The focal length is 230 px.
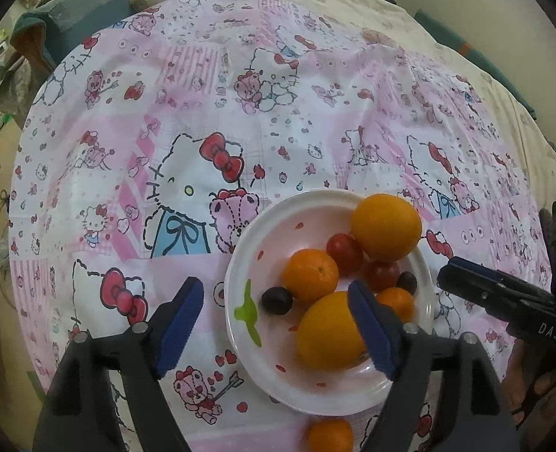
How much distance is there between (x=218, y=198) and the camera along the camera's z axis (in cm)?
19.4

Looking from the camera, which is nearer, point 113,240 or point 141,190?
point 113,240

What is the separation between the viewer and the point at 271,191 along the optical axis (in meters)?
0.21

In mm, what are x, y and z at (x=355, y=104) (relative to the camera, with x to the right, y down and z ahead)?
(109, -169, 273)

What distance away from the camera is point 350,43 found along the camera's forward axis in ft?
1.29

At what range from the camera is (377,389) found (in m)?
0.14

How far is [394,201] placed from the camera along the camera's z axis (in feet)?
0.55

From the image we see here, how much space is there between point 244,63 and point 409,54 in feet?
2.10

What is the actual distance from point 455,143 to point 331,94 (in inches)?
9.93

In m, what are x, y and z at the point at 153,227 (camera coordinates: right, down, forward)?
(-0.103, 0.002, 0.168)

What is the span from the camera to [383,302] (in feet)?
0.55

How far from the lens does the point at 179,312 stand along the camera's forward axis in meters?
0.08

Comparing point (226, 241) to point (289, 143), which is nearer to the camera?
point (226, 241)

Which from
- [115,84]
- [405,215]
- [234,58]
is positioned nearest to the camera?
[405,215]

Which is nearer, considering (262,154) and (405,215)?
(405,215)

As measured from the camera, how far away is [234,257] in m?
0.16

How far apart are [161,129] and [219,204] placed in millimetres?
120

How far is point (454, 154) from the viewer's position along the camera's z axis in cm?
29.1

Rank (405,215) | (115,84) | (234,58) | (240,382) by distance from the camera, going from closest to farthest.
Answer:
(240,382) < (405,215) < (115,84) < (234,58)

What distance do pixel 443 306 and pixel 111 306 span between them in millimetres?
313

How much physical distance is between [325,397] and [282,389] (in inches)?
1.49

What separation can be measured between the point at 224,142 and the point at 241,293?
149 millimetres

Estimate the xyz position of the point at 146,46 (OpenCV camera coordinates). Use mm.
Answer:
(-191, -260, 211)
